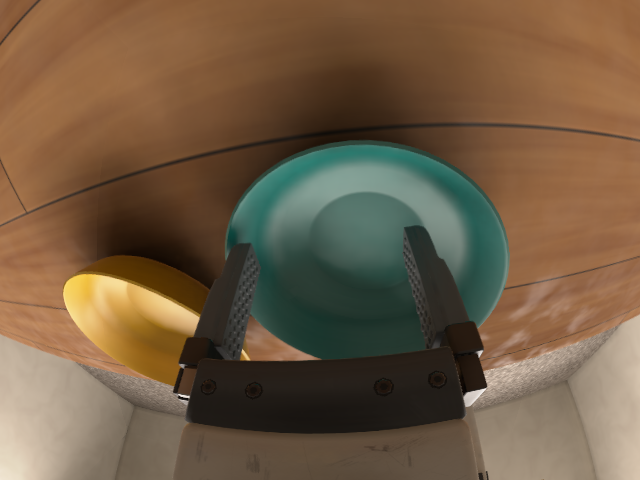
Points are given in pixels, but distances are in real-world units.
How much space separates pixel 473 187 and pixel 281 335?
134mm

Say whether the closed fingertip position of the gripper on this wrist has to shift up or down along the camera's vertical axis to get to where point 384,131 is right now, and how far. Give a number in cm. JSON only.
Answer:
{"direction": "up", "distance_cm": 5.7}

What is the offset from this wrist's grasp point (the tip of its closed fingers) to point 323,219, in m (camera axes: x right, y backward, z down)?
(-0.002, -0.026, -0.015)

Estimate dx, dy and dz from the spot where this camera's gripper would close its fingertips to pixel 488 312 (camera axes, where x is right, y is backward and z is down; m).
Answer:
(0.083, 0.005, 0.034)

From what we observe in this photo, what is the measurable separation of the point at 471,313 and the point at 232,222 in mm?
132

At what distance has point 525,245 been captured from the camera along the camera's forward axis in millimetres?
174

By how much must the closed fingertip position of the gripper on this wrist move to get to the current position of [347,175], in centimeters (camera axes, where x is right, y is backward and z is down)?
(1.0, -0.4, -3.5)

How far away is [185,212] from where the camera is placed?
16.4cm

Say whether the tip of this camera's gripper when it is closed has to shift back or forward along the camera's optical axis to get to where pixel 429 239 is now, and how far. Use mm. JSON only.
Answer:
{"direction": "back", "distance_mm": 19}

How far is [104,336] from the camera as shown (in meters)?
0.208

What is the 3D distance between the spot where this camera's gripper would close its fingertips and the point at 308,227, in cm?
3.4

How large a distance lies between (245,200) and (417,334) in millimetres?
129

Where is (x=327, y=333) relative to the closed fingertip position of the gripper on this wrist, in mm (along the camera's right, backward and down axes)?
(1, -49, 58)

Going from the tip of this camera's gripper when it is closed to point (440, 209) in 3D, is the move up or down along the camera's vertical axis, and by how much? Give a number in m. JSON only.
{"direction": "up", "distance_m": 0.019}

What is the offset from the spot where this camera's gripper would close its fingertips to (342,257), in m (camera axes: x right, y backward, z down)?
(0.010, -0.038, 0.007)

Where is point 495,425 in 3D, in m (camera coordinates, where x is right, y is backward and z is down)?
(2.401, -2.774, 2.538)

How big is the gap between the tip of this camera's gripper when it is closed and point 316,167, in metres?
0.038

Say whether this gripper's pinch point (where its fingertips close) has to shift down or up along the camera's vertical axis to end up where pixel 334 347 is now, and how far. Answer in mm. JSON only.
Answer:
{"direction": "down", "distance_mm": 66}

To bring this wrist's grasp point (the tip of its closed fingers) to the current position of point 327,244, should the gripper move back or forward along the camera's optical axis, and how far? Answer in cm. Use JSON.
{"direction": "forward", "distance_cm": 3.5}

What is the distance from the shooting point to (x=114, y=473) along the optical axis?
100.52 inches
